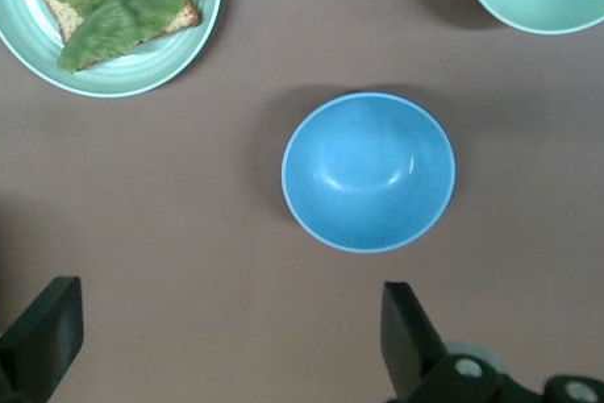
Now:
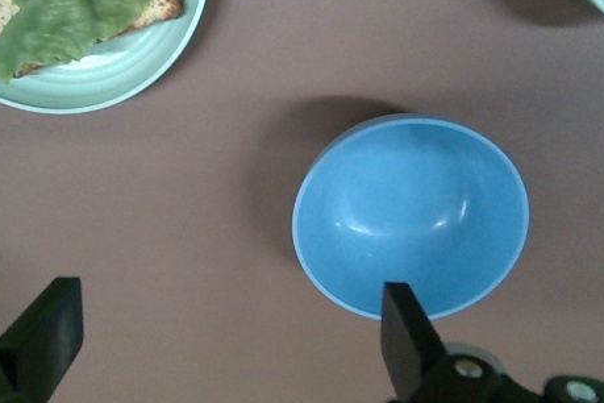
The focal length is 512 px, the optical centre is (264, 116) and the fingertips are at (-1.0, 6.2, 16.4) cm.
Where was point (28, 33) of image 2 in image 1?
[90, 36]
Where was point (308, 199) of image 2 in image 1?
[293, 157]
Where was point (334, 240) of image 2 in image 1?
[313, 190]
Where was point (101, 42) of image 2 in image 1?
[142, 43]
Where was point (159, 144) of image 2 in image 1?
[182, 122]
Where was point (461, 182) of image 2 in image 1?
[407, 144]
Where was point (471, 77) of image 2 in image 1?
[413, 66]
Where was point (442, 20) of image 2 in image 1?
[390, 25]
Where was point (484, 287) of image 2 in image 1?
[425, 225]
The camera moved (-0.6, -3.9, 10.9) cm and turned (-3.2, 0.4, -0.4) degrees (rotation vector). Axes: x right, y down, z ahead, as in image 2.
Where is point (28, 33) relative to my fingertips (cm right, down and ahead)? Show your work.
Same point in image 1: (90, 36)
Lens distortion: small
Without the rotation = (90, 36) rotated by (3.2, -0.4, 0.4) degrees = (85, 5)
Shift in x = 85 - 28 = 57 px
Pixels from centre = 85 - 264 = -179 px
Depth = (focal length * move right - pixels from centre * move ahead) / shift = (512 * (-0.6) - (-179) * 10.9) / 57 = (-307.2 - (-1951.1)) / 57 = 1643.9 / 57 = 28.8 cm
Right of the camera = (x - centre x) * depth / focal length = (28 - 264) * 28.8 / 512 = -13.3 cm
Down from the camera = (y - centre y) * depth / focal length = (33 - 116) * 28.8 / 512 = -4.7 cm
Offset = (right, down, depth) - fingertips = (-13.3, -4.7, 28.8) - (-1.0, 6.2, 16.4) = (-12.3, -10.9, 12.4) cm
Would the fingertips close on that exact spot? no
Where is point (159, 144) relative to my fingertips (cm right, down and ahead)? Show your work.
Same point in image 1: (182, 122)
Lens distortion: small
Without the rotation = (182, 122) rotated by (3.2, -0.4, 0.4) degrees = (178, 93)
Shift in y = 93 - 144 = -51 px
Pixels from centre = 93 - 116 = -23 px
Depth = (focal length * move down - pixels from centre * move ahead) / shift = (512 * (-3.9) - (-23) * 10.9) / (-51) = (-1996.8 - (-250.7)) / (-51) = -1746.1 / (-51) = 34.2 cm
Right of the camera = (x - centre x) * depth / focal length = (159 - 264) * 34.2 / 512 = -7.0 cm
Down from the camera = (y - centre y) * depth / focal length = (144 - 116) * 34.2 / 512 = 1.9 cm
Offset = (right, down, depth) - fingertips = (-7.0, 1.9, 34.2) - (-1.0, 6.2, 16.4) = (-6.0, -4.3, 17.8) cm
Would the fingertips close on that exact spot? no
